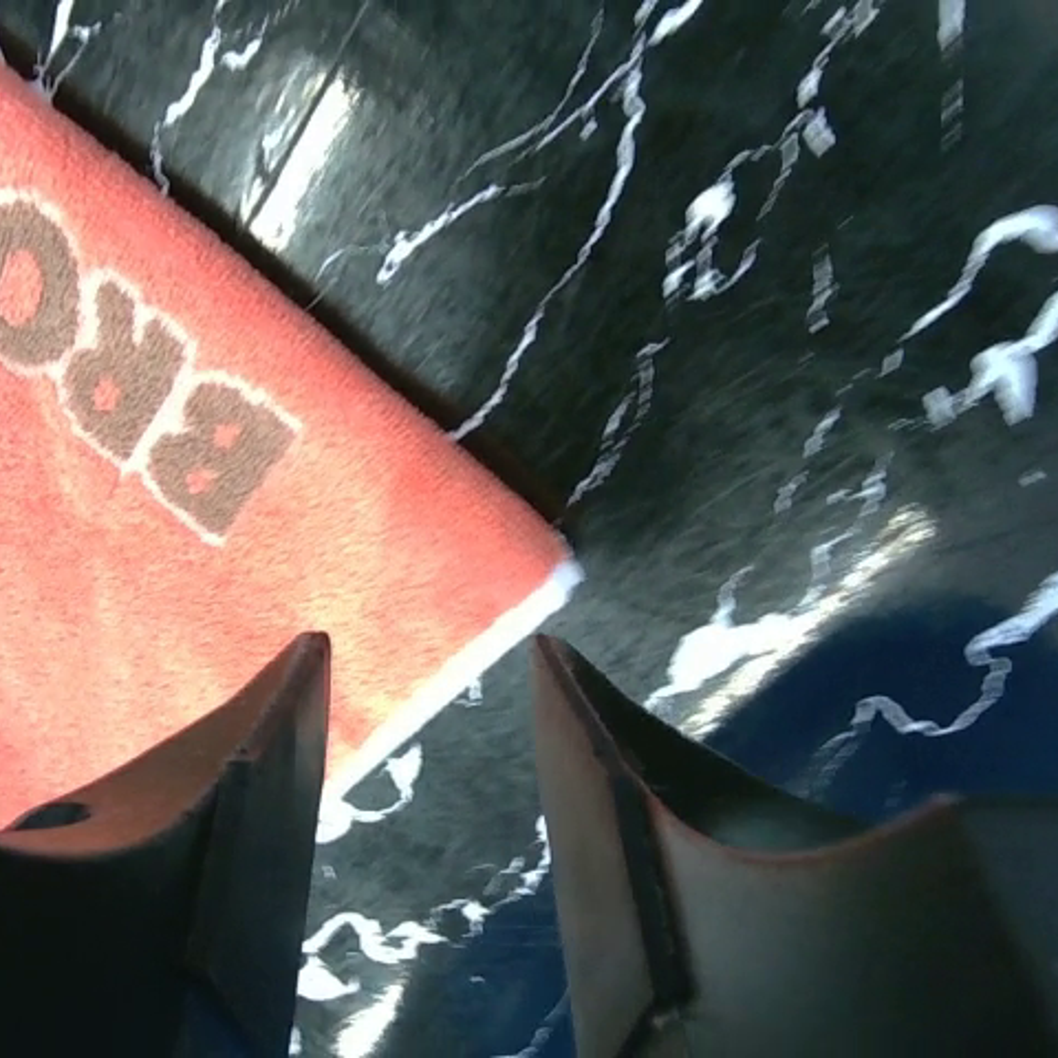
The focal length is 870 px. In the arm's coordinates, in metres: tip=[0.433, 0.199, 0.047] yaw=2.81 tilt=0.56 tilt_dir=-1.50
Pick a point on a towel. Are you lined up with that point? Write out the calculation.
Towel: pixel (56, 468)
Where the gripper would land: (464, 584)
Offset right in the picture ≈ -0.097 m
Offset up in the picture ≈ 0.017 m
Picture right, in the arm's axes = (cos(yaw), sin(yaw)) = (cos(2.81), sin(2.81)) = (-0.946, 0.326)
Picture up, in the arm's axes = (-sin(yaw), cos(yaw)) = (-0.326, -0.946)
Move = offset right × picture right + offset up × picture up = -0.097 × (-0.946, 0.326) + 0.017 × (-0.326, -0.946) = (0.086, -0.048) m
Goal = tip + move = (0.433, 0.199) + (0.086, -0.048) = (0.519, 0.151) m
Length of the move = √(0.086² + (-0.048)²) = 0.098 m
Lined up (within 0.02 m)? 0.098 ≥ 0.02, so no
